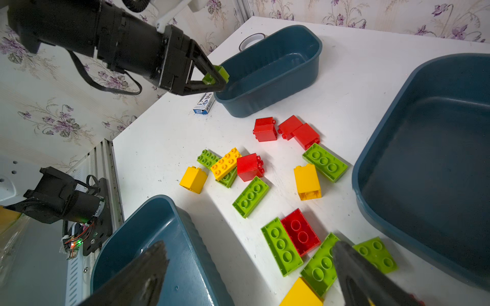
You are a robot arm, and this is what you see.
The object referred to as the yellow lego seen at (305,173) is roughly 0.048 m long.
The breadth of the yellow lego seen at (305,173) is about 0.031 m.
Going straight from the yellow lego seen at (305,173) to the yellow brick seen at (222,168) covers 0.153 m.
